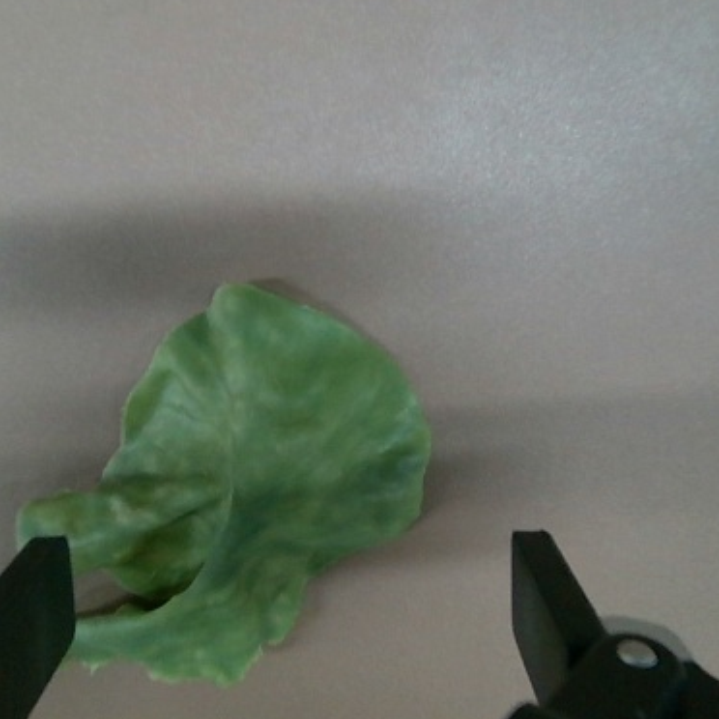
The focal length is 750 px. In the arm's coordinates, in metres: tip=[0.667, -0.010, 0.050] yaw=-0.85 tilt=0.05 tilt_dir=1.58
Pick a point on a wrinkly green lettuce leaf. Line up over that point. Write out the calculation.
Wrinkly green lettuce leaf: at (271, 457)
Where the gripper would land: (309, 471)
Offset right in the image ≈ -0.010 m
Offset up in the image ≈ 0.004 m
Image right, in the arm's axes = (cos(yaw), sin(yaw)) = (cos(-0.85), sin(-0.85)) = (0.660, -0.751)
Image up, in the arm's axes = (-sin(yaw), cos(yaw)) = (0.751, 0.660)
Move = offset right · image right + offset up · image up = -0.010 · (0.660, -0.751) + 0.004 · (0.751, 0.660) = (-0.004, 0.010) m
New position = tip + move = (0.667, -0.010) + (-0.004, 0.010) = (0.663, 0.000) m
Distance to move = √((-0.004)² + 0.010²) = 0.011 m
Lined up before moving (within 0.02 m)? 0.011 < 0.02, so yes
